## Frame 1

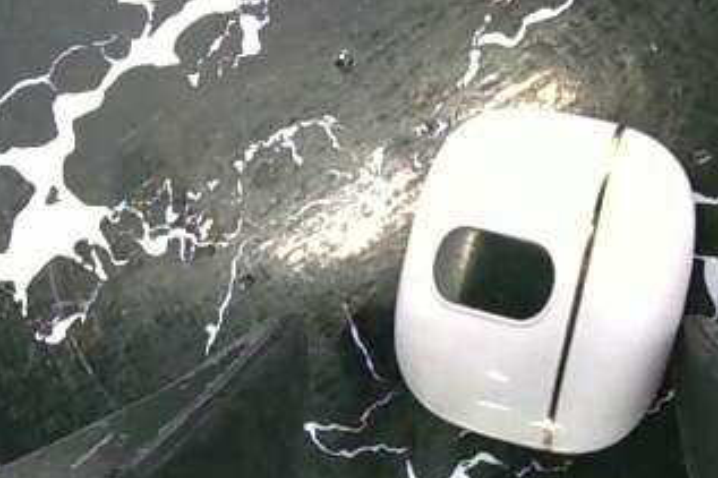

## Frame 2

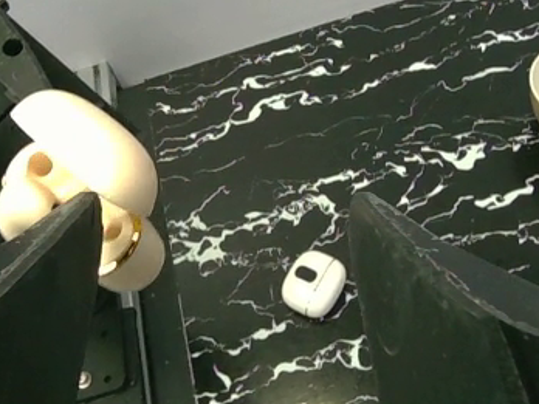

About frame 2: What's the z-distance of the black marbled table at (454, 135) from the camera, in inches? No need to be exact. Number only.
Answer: 23
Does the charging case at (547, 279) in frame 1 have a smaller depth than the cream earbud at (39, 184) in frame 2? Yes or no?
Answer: yes
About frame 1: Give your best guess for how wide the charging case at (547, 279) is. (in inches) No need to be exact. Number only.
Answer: 2
